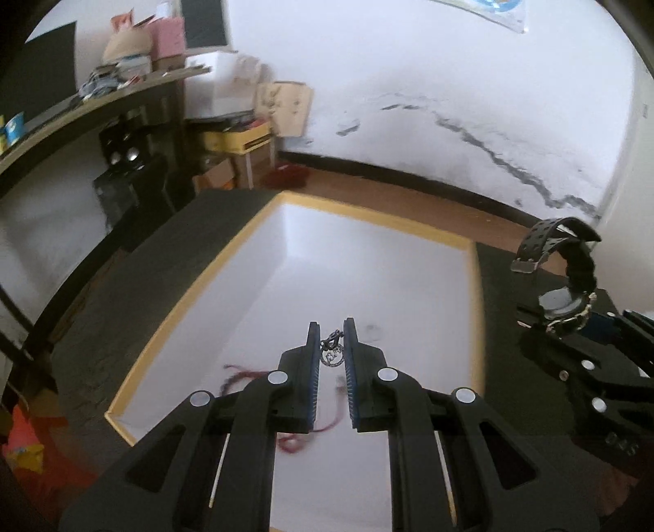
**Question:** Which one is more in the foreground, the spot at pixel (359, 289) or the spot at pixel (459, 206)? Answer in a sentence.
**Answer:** Between the spot at pixel (459, 206) and the spot at pixel (359, 289), the nearer to the camera turns out to be the spot at pixel (359, 289).

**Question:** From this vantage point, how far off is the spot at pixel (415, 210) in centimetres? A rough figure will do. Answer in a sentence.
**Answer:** Relative to the camera, the spot at pixel (415, 210) sits at a depth of 134 cm.

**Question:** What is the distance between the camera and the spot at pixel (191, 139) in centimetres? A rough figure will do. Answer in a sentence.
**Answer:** The camera is separated from the spot at pixel (191, 139) by 109 cm.

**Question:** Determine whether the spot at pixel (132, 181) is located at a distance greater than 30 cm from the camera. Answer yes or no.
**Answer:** Yes

